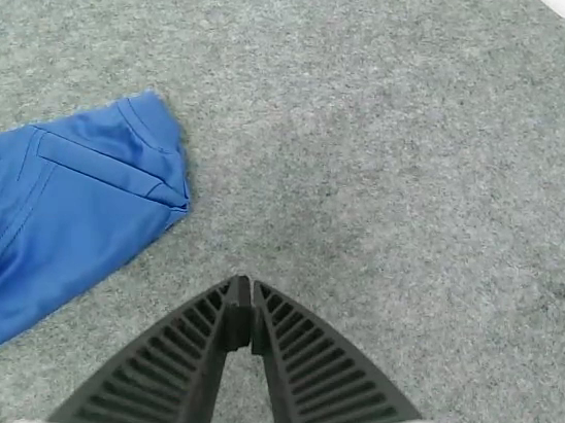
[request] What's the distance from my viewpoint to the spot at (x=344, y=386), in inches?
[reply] The depth is 3.6 in.
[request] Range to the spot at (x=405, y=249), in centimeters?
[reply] It's about 31.7 cm away.
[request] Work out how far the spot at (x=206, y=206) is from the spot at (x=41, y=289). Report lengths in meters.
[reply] My estimate is 0.109 m.
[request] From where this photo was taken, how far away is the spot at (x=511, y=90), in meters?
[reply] The spot at (x=511, y=90) sits about 0.392 m away.
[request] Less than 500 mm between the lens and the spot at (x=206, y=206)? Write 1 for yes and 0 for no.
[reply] 1
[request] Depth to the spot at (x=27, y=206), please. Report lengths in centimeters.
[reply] About 28.0 cm from the camera.
